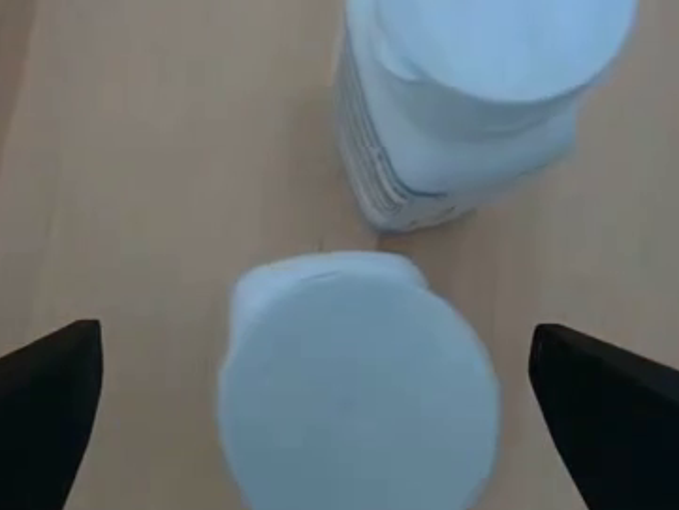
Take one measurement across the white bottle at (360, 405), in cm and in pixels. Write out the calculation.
Actual span ≈ 3.8 cm
Edges: (217, 405), (499, 405)
Span in pixels = 499 - 217 = 282 px
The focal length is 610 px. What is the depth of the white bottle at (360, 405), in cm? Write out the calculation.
Depth = focal length · actual span / span in pixels = 610 · 3.8 / 282 = 8.2 cm
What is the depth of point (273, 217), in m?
0.170
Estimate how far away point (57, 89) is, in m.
0.176
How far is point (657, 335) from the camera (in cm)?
16.5
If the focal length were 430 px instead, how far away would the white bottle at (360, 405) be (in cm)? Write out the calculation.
Depth = focal length · actual span / span in pixels = 430 · 3.8 / 282 = 5.8 cm
